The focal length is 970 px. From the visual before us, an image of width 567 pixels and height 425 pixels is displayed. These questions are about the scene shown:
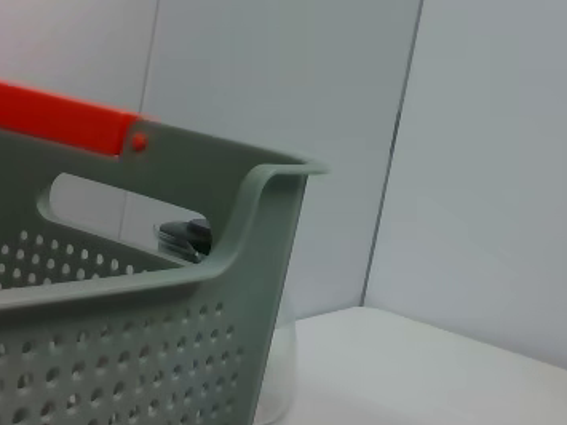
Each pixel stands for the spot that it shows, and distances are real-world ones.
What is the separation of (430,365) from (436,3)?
0.38m

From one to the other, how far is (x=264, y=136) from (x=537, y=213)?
302 mm

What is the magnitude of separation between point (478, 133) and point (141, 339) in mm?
710

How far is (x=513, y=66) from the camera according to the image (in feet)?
3.14

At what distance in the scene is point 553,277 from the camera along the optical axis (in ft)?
3.09

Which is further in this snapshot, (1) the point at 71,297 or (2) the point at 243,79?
(2) the point at 243,79

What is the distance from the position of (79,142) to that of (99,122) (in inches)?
0.64

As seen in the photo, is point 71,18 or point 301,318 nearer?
point 71,18

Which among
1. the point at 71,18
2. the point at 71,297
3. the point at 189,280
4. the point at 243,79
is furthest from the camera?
the point at 243,79

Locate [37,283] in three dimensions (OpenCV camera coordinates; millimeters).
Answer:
(-126, 36, 508)

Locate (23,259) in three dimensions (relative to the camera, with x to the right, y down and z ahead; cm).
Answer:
(-13.5, 2.4, 51.3)

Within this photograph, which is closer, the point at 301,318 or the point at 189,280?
the point at 189,280

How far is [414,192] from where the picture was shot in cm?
100.9

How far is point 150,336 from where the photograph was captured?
323mm

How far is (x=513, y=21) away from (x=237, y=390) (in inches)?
26.59

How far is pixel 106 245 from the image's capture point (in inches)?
19.20

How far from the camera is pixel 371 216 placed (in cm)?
101.2

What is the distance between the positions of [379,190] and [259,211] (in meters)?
0.66

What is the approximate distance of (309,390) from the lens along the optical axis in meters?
0.73

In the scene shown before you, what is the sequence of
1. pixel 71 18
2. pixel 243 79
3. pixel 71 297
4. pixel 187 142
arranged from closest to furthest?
pixel 71 297
pixel 187 142
pixel 71 18
pixel 243 79

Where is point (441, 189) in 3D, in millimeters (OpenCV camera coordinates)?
(162, -24, 994)

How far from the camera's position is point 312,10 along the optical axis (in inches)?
32.89

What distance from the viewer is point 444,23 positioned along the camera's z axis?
991 millimetres
